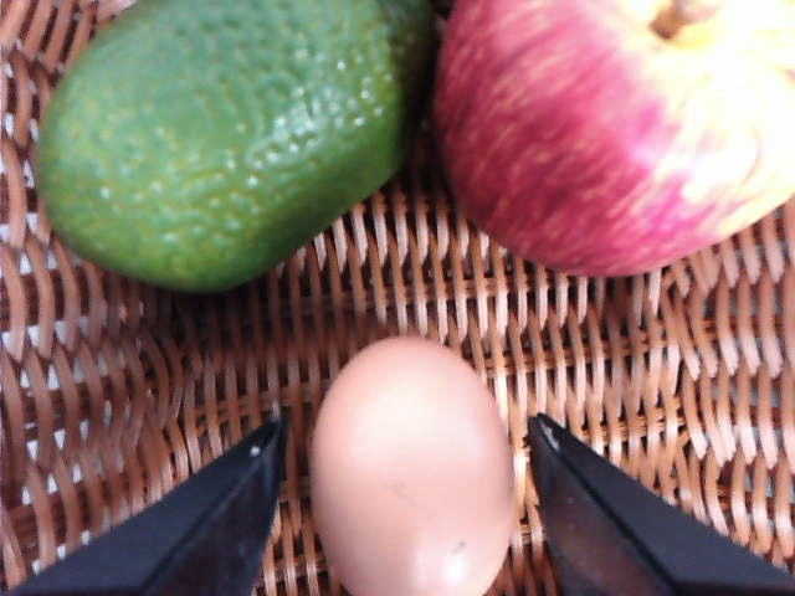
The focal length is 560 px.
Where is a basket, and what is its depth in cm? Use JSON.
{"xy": [596, 337], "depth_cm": 15.0}
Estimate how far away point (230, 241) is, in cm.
10.2
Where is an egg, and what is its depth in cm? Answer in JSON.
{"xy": [413, 478], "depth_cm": 10.8}
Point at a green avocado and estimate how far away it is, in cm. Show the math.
Location: (224, 130)
Opposite edges: (37, 145), (408, 145)
Apparent size = 408 - 37 = 371 px
Real size: about 6.5 cm
Depth = focal length * real size / apparent size = 560 * 6.5 / 371 = 9.8 cm
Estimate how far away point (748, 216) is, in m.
0.095
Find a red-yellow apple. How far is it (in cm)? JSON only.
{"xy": [621, 123], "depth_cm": 8.1}
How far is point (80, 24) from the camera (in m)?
0.125
